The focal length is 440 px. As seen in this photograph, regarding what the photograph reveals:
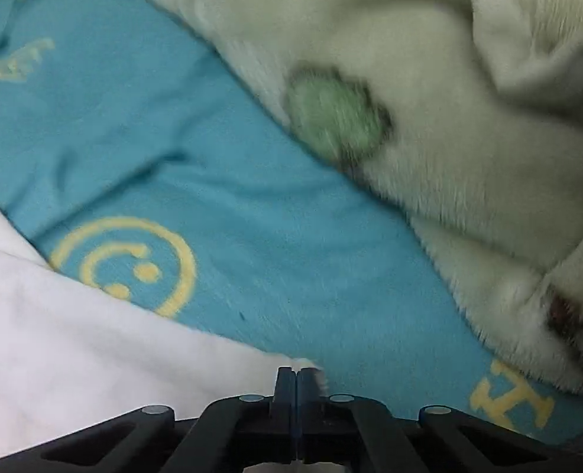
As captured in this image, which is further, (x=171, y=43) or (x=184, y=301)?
(x=171, y=43)

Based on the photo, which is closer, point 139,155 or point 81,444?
point 81,444

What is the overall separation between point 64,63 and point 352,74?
0.27 m

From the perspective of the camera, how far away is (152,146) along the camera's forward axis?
0.26 meters

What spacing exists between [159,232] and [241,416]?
0.461ft

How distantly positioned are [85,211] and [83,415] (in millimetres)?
115

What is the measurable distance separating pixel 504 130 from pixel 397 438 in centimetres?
17.0

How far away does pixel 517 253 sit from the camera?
0.678 feet

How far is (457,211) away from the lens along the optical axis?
0.710ft

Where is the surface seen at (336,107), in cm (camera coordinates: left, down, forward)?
(-2.5, -7.3, 24.2)

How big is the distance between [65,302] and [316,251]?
0.409 feet

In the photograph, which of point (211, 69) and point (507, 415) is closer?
point (507, 415)

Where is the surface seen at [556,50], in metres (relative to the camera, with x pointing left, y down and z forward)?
(-0.125, -0.092, 0.170)

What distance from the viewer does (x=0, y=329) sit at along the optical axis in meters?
0.16

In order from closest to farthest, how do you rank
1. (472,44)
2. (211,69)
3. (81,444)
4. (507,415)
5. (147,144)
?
(81,444)
(507,415)
(472,44)
(147,144)
(211,69)

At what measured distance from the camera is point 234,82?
1.002 ft

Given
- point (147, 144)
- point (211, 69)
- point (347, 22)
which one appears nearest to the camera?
point (347, 22)

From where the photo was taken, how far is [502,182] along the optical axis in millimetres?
200

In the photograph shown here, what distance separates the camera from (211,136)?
277mm

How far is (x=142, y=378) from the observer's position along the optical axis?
160 millimetres

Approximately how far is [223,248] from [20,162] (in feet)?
0.53

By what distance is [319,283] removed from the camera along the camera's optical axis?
0.21 meters

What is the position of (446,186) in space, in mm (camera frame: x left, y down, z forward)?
(-79, -26, 215)
